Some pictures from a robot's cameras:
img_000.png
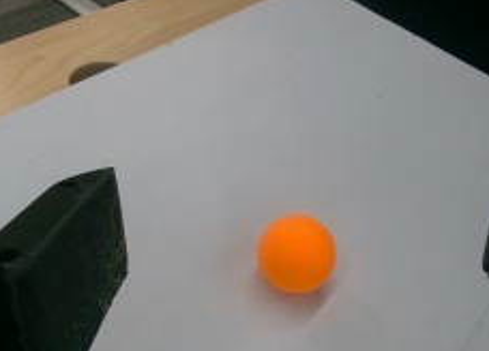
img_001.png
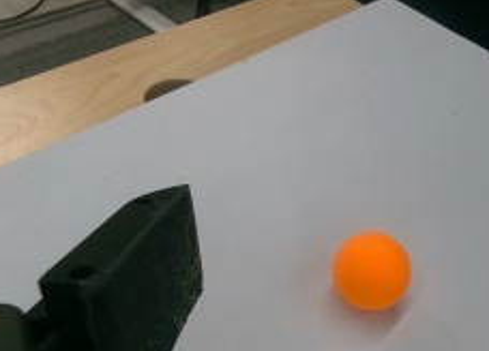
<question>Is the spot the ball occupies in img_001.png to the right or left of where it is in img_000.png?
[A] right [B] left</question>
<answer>A</answer>
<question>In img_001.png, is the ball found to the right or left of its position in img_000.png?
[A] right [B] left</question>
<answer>A</answer>
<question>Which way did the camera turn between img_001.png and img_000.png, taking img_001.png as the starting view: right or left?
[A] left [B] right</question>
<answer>B</answer>
